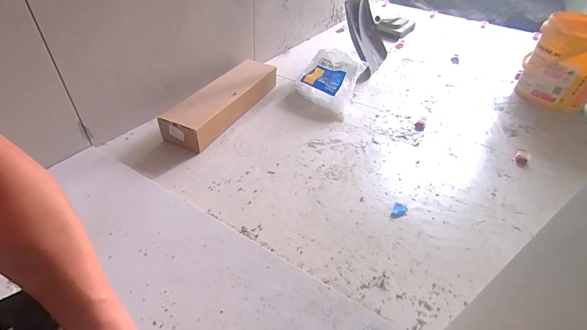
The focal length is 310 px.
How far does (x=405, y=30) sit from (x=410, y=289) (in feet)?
4.418

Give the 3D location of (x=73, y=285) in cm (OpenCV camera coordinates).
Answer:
(-20.6, 11.2, 28.9)

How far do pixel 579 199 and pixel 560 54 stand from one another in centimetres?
101.5

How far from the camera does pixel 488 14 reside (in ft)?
7.482

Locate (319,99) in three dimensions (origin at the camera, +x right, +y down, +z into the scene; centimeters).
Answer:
(7.6, -19.3, 91.7)

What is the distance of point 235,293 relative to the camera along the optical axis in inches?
18.51

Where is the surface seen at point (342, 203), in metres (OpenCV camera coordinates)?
(0.101, 0.080, 0.637)

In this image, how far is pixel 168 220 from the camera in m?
0.561

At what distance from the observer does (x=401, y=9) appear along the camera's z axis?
1776 mm

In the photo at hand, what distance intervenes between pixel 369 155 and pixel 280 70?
529 millimetres

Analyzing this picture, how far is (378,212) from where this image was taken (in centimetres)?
63.1

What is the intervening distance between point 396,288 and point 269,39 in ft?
3.071

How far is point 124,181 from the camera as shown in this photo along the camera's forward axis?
0.626 m

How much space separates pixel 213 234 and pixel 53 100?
0.415 meters

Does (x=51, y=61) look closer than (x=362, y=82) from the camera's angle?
Yes

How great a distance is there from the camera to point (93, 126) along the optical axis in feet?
2.249

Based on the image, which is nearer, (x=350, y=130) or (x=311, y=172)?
(x=311, y=172)

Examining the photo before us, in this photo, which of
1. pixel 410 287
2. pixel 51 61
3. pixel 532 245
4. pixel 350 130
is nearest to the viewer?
pixel 532 245

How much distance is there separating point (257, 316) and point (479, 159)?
2.231ft

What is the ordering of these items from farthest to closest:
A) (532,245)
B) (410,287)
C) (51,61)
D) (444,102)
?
(444,102) → (51,61) → (410,287) → (532,245)

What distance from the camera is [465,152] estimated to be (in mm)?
811

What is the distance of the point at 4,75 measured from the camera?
56.5 centimetres
